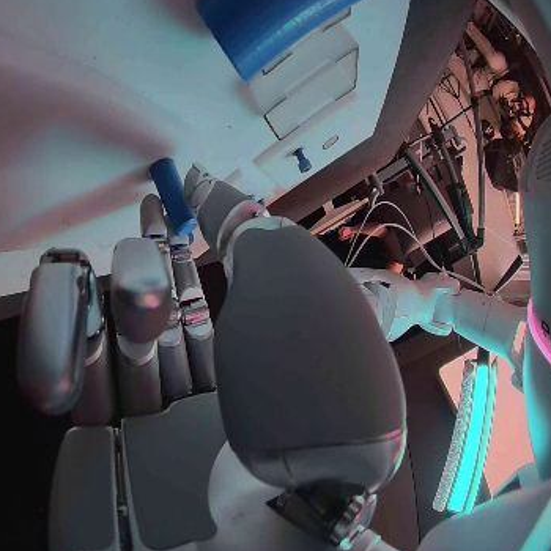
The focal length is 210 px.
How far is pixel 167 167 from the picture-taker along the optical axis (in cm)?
11.7

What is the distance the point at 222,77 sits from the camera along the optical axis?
96 mm

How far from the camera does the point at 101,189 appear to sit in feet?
0.332

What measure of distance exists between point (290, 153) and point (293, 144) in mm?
19

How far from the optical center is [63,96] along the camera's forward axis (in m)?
0.045

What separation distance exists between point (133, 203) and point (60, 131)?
83mm

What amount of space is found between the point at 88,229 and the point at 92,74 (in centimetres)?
11.0

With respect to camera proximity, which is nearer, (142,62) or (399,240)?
(142,62)

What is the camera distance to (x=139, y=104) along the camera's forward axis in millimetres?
77

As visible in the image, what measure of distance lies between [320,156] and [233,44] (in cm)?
24.3

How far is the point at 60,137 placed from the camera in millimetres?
56

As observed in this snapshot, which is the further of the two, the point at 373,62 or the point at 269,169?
the point at 269,169

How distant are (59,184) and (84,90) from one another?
5.3cm

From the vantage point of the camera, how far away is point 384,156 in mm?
528

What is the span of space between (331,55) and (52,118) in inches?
6.04

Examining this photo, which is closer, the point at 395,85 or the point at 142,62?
the point at 142,62

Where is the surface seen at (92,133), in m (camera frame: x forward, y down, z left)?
(0.069, -0.058, 0.088)

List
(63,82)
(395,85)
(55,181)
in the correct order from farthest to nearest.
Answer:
(395,85), (55,181), (63,82)

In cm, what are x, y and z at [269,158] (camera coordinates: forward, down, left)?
(20.3, -9.5, 0.3)

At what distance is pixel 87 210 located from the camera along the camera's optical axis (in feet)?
0.345

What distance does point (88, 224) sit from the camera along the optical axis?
117mm

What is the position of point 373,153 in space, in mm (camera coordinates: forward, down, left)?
(441, -219, -236)

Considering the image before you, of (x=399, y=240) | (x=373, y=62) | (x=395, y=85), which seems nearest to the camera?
(x=373, y=62)
